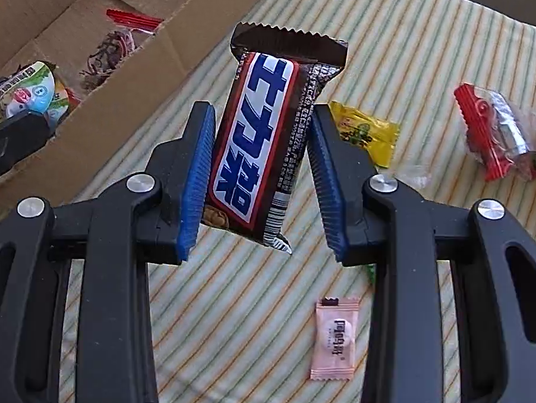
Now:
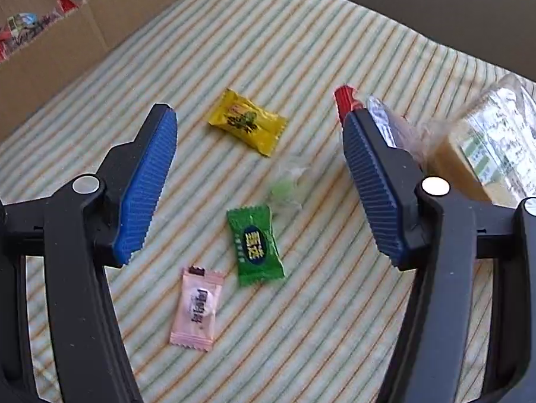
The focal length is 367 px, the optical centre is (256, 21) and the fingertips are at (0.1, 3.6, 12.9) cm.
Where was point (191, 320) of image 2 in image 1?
[332, 353]
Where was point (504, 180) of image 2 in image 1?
out of view
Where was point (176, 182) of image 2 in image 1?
[293, 213]
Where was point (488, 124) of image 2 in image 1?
out of view
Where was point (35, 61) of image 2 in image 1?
[109, 101]
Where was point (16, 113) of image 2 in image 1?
[97, 159]
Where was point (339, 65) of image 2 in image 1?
[438, 58]
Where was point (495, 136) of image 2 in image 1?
out of view
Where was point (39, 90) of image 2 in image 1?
[118, 130]
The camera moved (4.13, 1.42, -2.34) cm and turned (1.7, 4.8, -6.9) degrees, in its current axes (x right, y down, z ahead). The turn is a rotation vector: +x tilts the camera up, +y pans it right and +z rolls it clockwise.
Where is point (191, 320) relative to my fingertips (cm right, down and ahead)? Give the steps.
Match in image 1: (332, 353)
Lens distortion: too large to triangulate
Depth by eye ~ 14.4 cm
Right of the camera ~ -3.4 cm
Down from the camera ~ 15.9 cm
Offset = (right, down, depth) - fingertips = (-3.4, 15.9, 14.4) - (0.1, 3.6, 12.9) = (-3.5, 12.3, 1.5) cm
Between the fingers? no
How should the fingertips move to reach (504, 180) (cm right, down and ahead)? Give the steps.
Match in image 1: out of view, so can't triangulate
Depth by eye ~ 16.1 cm
Right of the camera ~ 14.3 cm
Down from the camera ~ 9.2 cm
Offset = (right, down, depth) - fingertips = (14.3, 9.2, 16.1) - (0.1, 3.6, 12.9) = (14.2, 5.6, 3.2) cm
Between the fingers? no
